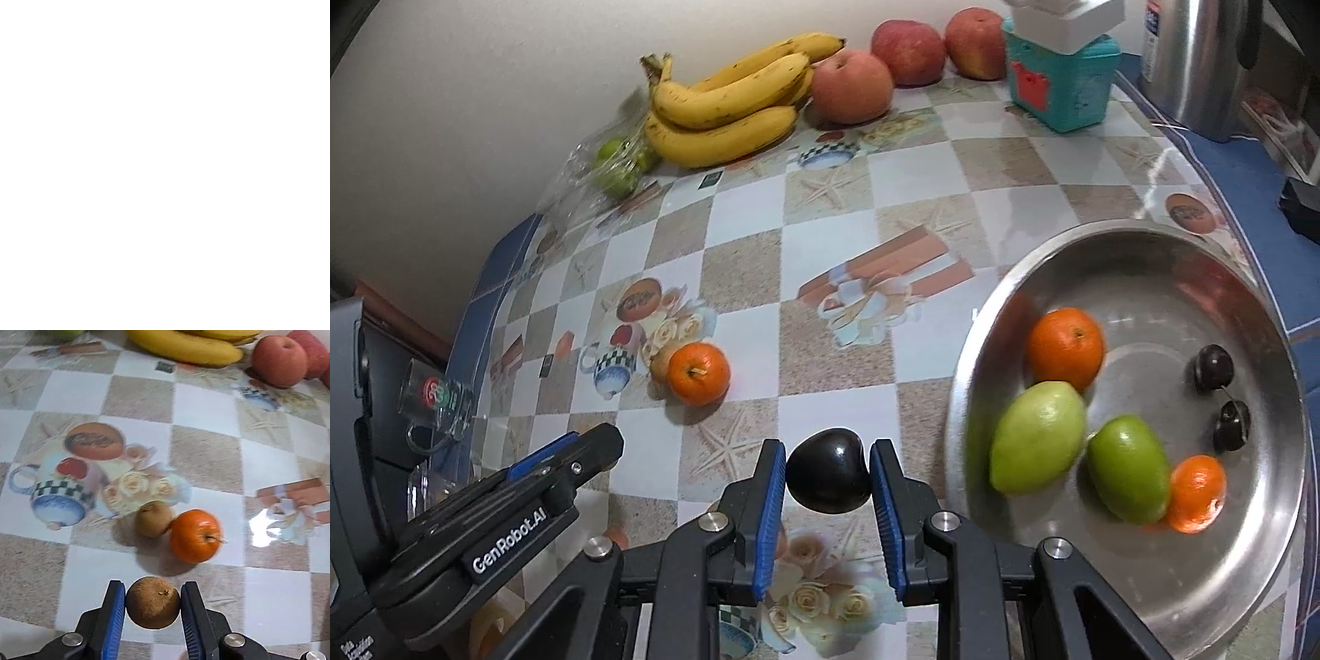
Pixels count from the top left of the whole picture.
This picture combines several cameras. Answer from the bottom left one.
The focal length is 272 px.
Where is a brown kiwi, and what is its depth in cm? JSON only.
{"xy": [152, 602], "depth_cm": 11.5}
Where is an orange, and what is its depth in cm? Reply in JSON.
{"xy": [195, 535], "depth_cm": 17.3}
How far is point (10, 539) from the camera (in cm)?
18.6
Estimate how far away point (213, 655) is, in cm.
7.4
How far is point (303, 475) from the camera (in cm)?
24.3
